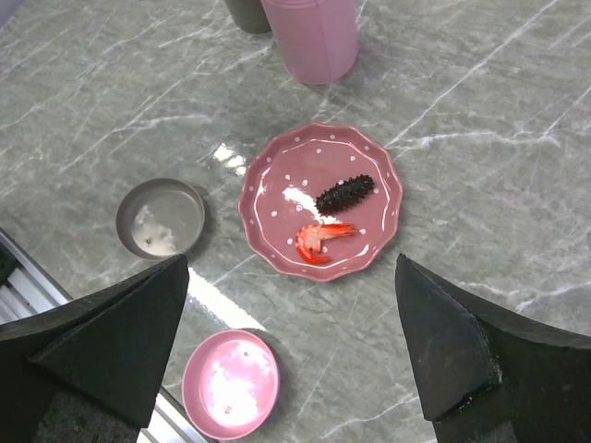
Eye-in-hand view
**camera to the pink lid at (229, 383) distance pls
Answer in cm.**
41.8 centimeters

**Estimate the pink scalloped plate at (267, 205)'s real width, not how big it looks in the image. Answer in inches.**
7.6 inches

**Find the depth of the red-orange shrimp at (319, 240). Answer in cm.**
43.3 centimeters

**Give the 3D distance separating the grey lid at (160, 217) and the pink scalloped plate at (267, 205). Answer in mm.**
149 millimeters

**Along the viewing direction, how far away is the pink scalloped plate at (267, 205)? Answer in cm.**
45.9 centimeters

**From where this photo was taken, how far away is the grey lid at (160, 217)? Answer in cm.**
48.5 centimeters

